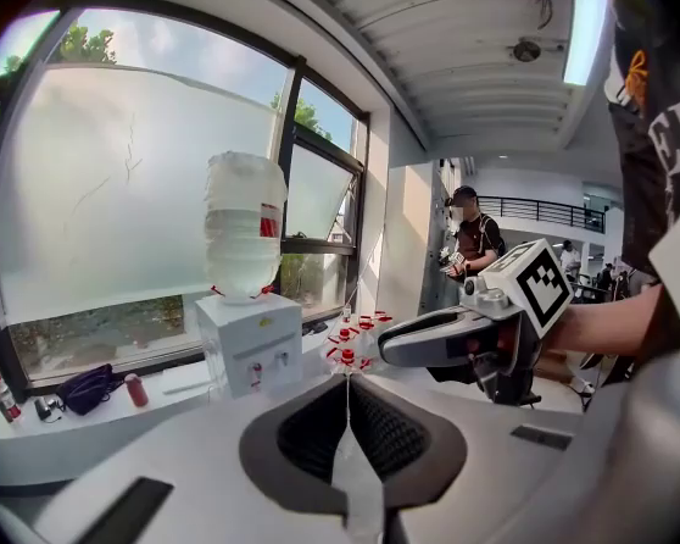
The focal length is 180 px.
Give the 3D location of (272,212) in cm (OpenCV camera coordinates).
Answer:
(-21.7, -19.2, 56.6)

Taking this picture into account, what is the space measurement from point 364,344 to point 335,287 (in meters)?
0.846

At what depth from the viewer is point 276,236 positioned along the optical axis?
60.3 cm

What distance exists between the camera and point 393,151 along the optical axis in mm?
1683

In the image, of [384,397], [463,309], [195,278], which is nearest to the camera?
[384,397]

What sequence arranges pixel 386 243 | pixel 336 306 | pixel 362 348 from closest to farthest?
1. pixel 362 348
2. pixel 386 243
3. pixel 336 306

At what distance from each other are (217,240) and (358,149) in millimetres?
1893

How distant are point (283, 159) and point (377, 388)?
4.566 feet

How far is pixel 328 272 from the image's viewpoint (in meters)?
1.897

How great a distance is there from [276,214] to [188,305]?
0.843m

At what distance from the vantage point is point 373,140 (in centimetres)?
171.8

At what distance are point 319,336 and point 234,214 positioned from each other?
1.126 m

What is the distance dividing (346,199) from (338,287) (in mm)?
946

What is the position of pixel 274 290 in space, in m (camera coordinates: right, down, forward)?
(-0.437, 0.124, 1.195)

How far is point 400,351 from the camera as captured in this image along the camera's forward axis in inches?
6.24

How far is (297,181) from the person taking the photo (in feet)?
4.519

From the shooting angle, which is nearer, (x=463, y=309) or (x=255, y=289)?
(x=463, y=309)

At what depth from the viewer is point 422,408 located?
0.200 feet

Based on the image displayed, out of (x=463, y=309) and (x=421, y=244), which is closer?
(x=463, y=309)

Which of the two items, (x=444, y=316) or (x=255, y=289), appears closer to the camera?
(x=444, y=316)

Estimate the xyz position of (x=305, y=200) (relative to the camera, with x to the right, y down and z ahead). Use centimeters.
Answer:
(-29.0, -59.8, 148.6)

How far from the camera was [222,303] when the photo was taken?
22.01 inches

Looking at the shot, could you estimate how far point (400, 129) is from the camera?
176.8 cm
